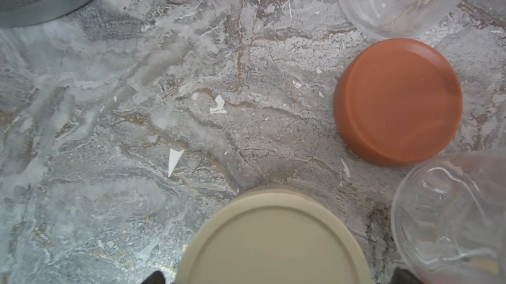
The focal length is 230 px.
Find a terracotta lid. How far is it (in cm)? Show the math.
Pixel: (397, 98)
Edges: (335, 118), (459, 86)
Size in the image = sqrt((459 - 335)**2 + (118 - 86)**2) = 128 px
Physical size ~ 8.7 cm
Distance from the camera = focal length * physical size / size in the image = 230 * 8.7 / 128 = 15.6 cm
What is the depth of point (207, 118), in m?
0.175
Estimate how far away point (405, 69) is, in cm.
16.3
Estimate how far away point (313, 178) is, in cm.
17.2
